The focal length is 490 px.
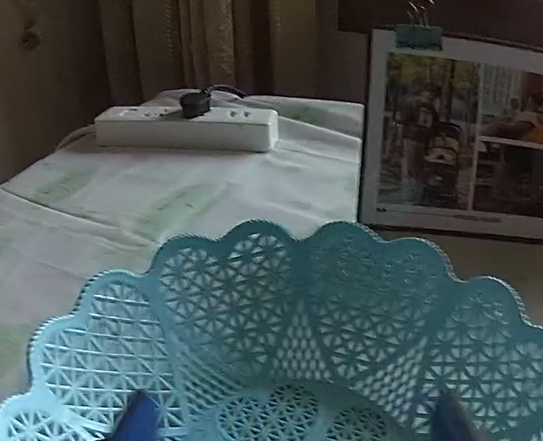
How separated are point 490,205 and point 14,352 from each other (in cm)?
33.0

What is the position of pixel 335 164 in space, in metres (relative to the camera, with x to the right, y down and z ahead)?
(0.057, -0.051, 0.435)

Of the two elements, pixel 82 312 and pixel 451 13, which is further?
pixel 451 13

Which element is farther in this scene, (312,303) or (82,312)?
(312,303)

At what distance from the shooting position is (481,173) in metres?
0.33

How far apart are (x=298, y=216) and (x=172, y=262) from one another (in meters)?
0.15

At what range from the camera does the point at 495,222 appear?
1.095 ft

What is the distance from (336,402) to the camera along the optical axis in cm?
21.4

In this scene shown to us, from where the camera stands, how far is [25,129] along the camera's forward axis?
0.73 metres

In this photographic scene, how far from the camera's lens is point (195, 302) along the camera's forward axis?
0.771 feet

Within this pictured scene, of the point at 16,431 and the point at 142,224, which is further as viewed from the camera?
the point at 142,224

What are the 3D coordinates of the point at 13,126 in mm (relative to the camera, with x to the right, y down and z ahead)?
(-416, -161, 707)

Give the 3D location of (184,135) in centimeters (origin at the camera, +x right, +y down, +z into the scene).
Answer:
(-8.4, -8.3, 46.6)

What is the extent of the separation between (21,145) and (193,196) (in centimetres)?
50.0

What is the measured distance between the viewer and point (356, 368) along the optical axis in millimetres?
227

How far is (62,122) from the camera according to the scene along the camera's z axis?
788 millimetres

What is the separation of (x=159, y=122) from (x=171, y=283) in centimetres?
27.5

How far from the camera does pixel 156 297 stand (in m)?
0.23

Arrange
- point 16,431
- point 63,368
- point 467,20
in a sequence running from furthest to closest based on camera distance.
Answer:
point 467,20 > point 63,368 > point 16,431

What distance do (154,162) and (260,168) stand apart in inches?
3.96

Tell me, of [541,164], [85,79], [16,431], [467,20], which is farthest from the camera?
[85,79]

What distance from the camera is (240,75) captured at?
2.480 feet

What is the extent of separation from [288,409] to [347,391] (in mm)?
31
